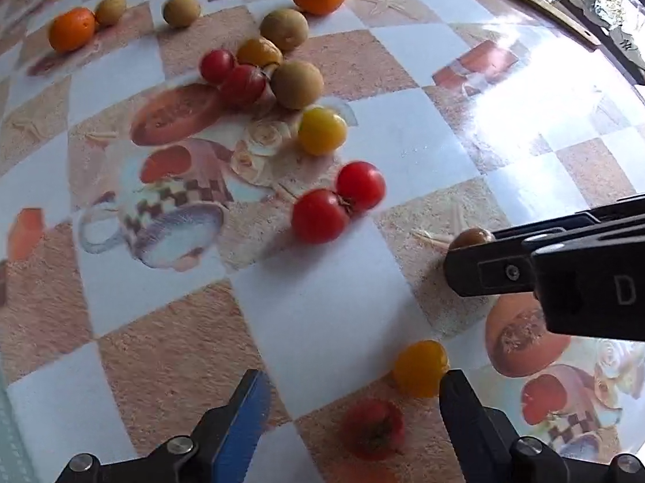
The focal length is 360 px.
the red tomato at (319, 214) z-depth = 130 mm.
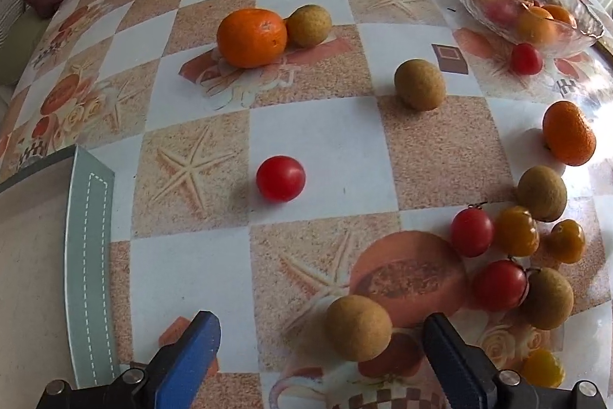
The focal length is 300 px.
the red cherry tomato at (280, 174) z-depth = 115 mm.
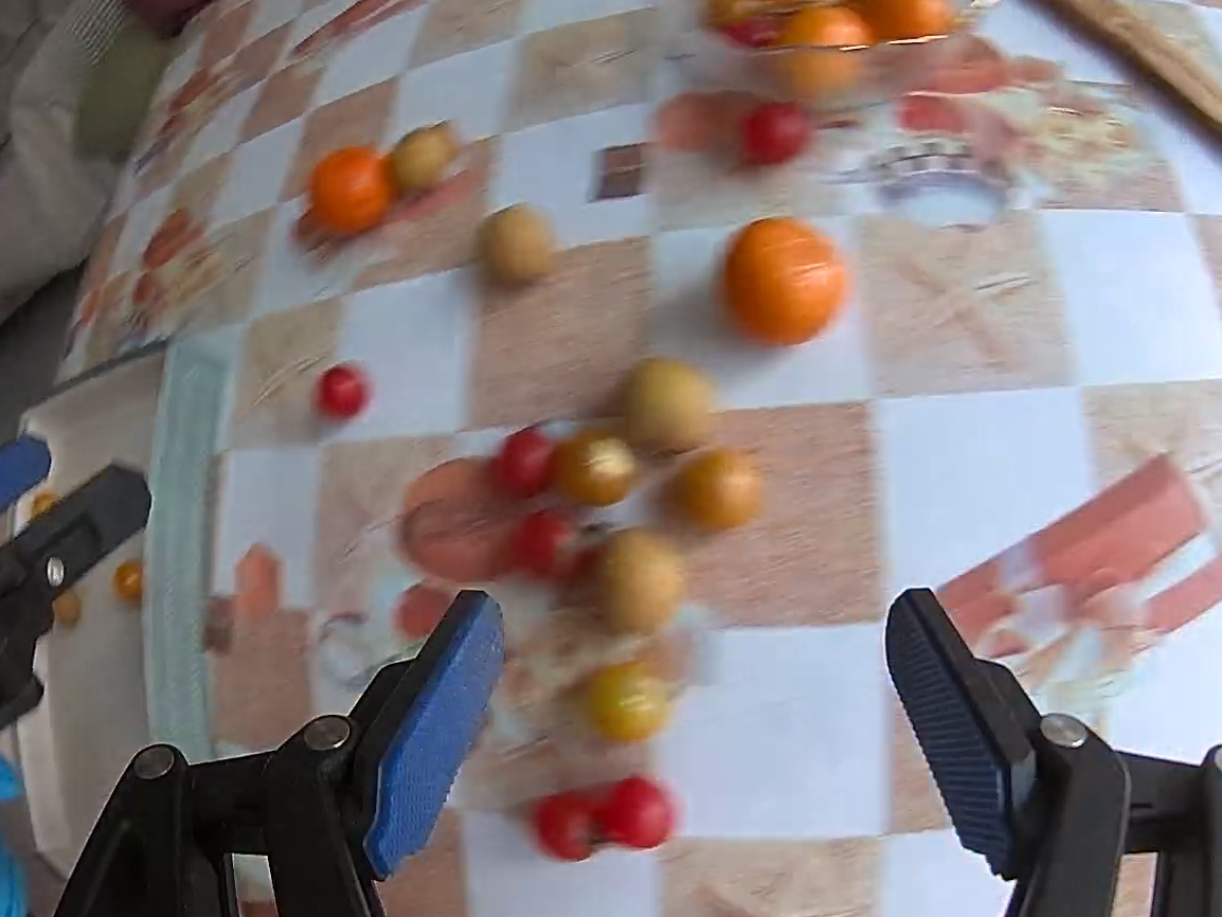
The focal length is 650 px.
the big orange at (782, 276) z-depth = 169 mm.
